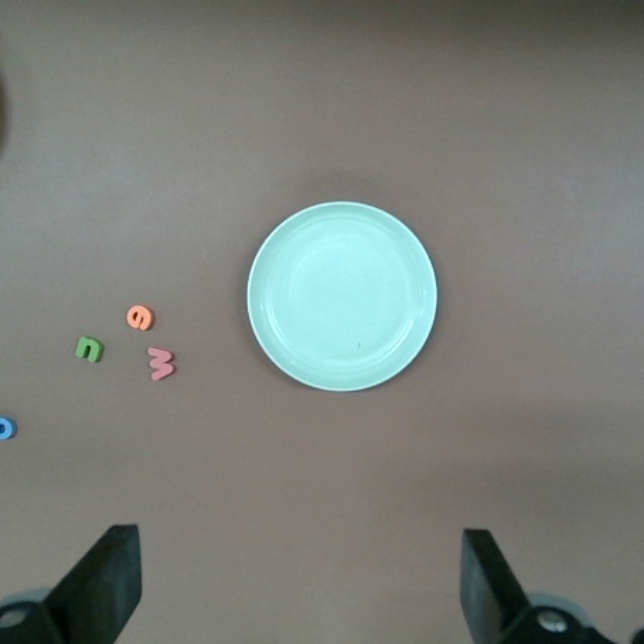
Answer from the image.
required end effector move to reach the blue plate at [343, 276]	16 mm right / 80 mm up / 441 mm forward.
